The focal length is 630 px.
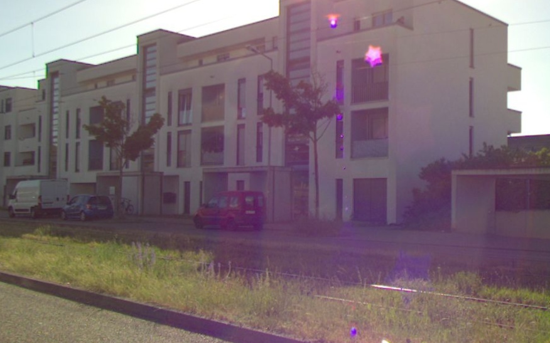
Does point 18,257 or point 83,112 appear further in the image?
point 83,112

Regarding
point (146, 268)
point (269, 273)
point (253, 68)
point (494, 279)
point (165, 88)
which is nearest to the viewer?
point (146, 268)

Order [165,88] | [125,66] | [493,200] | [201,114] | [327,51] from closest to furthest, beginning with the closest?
[493,200]
[327,51]
[201,114]
[165,88]
[125,66]

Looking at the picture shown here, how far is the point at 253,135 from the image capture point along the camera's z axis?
38.5 m

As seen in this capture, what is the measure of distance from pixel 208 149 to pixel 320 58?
1089 centimetres

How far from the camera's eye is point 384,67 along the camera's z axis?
1305 inches

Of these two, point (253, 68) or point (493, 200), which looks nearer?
point (493, 200)

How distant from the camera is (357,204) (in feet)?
106

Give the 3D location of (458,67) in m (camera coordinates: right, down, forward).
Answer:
(10.51, -5.79, 34.88)

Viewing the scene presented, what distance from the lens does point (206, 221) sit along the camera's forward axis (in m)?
29.0

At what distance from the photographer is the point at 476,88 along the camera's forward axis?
36.2 meters

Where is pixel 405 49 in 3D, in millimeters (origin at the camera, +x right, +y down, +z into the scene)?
(6678, -6041, 31322)

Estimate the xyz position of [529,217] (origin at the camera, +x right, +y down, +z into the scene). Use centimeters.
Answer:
(1209, 214, 2872)

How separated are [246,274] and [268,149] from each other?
86.8 ft

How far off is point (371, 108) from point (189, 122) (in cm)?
1598

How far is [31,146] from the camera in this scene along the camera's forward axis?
65945mm

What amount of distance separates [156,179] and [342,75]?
15.7 metres

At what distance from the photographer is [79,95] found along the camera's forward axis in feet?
181

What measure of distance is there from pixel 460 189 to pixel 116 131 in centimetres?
1958

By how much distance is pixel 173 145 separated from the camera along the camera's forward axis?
44685 millimetres

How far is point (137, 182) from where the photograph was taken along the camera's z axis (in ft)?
157

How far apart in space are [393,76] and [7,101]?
2063 inches

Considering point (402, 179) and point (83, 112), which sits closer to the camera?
point (402, 179)
